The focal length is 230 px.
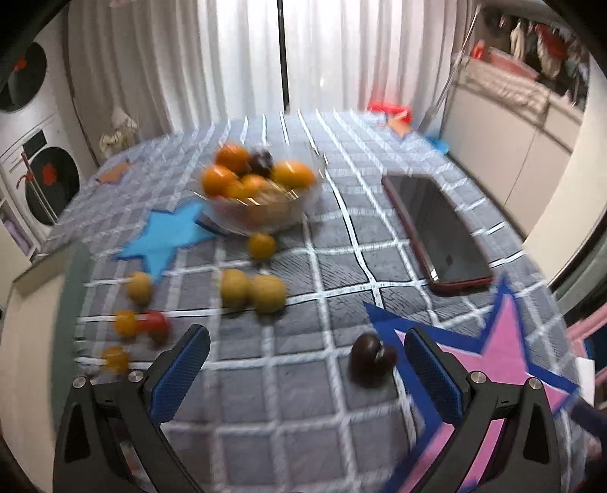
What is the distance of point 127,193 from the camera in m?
0.285

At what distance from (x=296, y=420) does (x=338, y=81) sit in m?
1.598

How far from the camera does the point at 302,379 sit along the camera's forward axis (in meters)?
0.129

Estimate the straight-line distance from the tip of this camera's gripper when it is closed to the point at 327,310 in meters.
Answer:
0.031

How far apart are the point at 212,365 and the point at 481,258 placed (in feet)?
0.784

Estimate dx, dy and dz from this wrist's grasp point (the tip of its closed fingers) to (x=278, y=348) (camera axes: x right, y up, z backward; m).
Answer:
(-0.017, -0.022, -0.011)

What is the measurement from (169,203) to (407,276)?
0.275 m

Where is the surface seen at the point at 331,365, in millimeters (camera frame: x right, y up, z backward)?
(15, -65, -134)

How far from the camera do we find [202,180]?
0.192 meters

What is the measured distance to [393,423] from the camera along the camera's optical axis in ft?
0.352

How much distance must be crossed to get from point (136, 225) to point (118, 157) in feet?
1.310

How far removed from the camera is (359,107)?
131.1 cm

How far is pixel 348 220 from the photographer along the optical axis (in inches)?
8.49

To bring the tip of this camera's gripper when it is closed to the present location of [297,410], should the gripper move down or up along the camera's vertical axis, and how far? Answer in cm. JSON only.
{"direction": "down", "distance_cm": 5.3}

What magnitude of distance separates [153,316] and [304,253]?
0.127 meters

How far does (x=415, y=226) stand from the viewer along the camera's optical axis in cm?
20.1

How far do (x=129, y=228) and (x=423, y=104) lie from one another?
189.1 centimetres

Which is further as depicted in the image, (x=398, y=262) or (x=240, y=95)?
(x=240, y=95)

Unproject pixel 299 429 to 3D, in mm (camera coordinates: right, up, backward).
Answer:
(-4, -97, -108)

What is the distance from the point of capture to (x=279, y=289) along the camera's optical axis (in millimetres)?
151

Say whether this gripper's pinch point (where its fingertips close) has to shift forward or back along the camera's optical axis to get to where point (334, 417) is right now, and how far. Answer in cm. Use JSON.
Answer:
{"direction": "back", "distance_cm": 1.8}

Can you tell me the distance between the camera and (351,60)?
3.393 feet

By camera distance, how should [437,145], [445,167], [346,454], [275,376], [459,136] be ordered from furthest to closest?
[437,145] > [459,136] > [445,167] > [275,376] > [346,454]

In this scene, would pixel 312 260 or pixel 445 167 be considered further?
pixel 445 167

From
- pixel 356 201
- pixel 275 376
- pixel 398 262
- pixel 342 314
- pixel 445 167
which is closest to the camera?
pixel 275 376

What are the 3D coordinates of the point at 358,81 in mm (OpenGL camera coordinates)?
(335, 1137, -1155)

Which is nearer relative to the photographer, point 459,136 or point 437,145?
point 459,136
